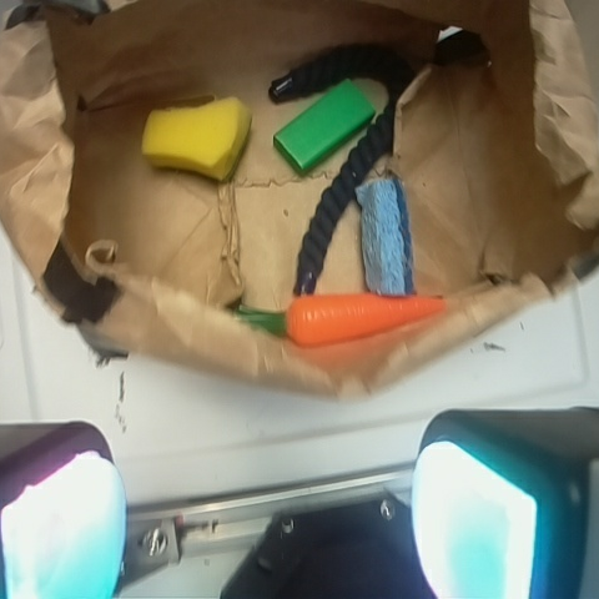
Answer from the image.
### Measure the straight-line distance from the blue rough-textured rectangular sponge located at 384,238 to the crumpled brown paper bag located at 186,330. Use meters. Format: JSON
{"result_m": 0.144}

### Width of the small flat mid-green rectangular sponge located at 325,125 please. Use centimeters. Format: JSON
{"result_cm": 3.1}

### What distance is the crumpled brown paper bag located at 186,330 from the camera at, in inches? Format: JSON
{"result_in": 5.4}

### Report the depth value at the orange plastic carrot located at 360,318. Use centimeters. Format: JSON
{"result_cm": 23.4}

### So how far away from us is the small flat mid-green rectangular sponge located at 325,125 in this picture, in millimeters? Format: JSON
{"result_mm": 254}

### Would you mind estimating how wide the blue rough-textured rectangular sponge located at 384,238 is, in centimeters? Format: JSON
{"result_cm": 2.8}

